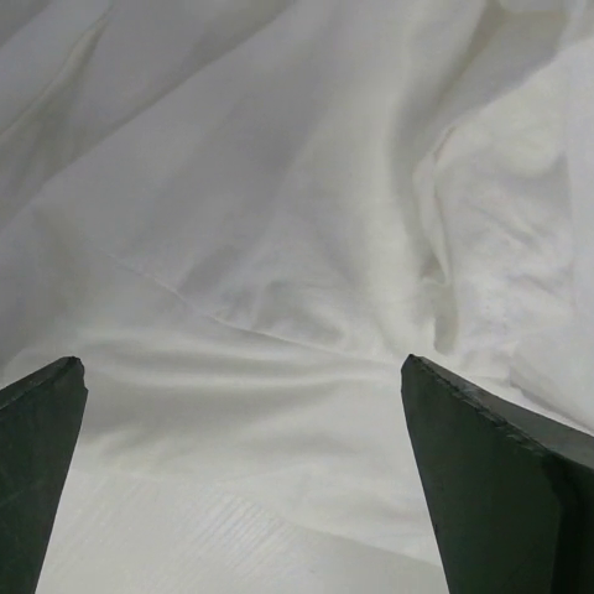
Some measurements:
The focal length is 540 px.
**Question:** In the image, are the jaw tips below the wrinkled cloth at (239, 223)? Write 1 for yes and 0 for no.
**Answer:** 1

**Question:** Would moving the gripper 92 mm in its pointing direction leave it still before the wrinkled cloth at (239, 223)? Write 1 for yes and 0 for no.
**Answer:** 0

